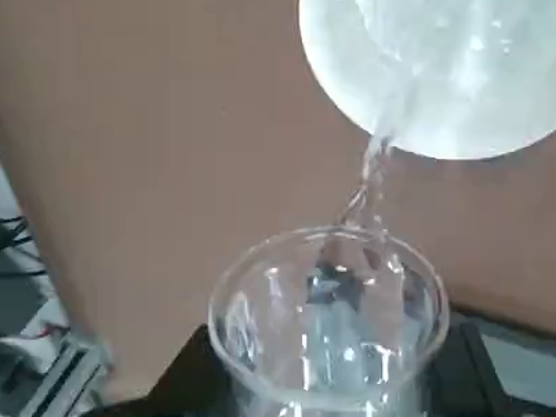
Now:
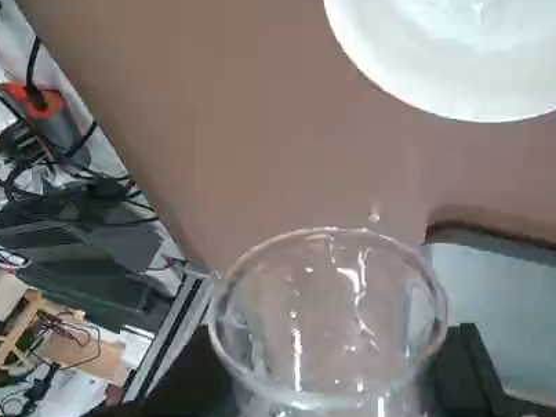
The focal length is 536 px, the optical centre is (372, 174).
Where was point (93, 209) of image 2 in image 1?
out of view
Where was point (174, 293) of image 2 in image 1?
[46, 369]
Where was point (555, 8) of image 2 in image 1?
[526, 47]
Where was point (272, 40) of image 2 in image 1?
[222, 67]
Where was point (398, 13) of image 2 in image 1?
[367, 40]
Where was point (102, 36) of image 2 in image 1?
[25, 46]
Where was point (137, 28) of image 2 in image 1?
[69, 40]
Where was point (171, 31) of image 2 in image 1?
[109, 46]
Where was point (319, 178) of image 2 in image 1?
[247, 229]
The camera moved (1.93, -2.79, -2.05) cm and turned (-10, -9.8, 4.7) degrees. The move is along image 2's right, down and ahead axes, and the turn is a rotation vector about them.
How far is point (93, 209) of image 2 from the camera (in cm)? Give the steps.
Same point in image 1: out of view, so can't triangulate
Depth by eye ~ 59.4 cm
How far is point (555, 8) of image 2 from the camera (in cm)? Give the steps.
Same point in image 1: (526, 47)
Lens distortion: small
Without the rotation = (526, 47) rotated by (10, 9.8, -4.7) degrees = (629, -89)
Shift in y = -89 - 8 = -97 px
Pixels from centre = -89 - 174 = -263 px
Depth = (focal length * move down - pixels from centre * move ahead) / shift = (536 * (-2.79) - (-263) * (-2.05)) / (-97) = (-1495.44 - 539.15) / (-97) = -2034.59 / (-97) = 21.0 cm
